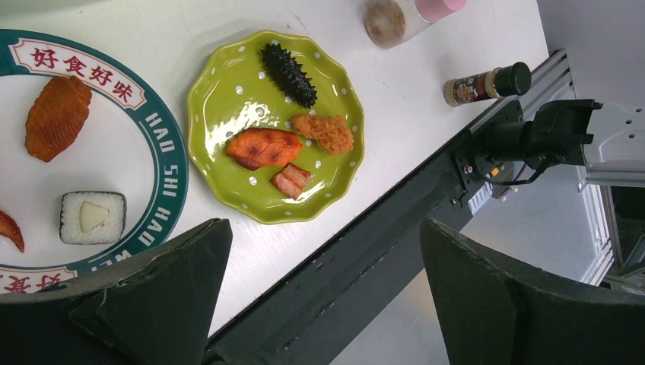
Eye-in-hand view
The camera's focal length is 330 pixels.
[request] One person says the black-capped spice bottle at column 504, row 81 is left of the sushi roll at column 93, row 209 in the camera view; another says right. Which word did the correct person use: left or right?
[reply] right
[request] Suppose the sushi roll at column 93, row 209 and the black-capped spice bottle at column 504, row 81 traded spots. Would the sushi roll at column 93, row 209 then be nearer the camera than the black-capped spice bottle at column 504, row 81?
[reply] no
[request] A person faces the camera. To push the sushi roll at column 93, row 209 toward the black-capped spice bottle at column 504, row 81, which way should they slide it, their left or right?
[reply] left
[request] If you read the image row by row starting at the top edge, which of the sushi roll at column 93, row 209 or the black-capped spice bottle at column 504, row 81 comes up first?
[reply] the black-capped spice bottle
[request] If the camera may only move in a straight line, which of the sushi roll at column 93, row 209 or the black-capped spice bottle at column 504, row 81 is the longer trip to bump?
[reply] the black-capped spice bottle
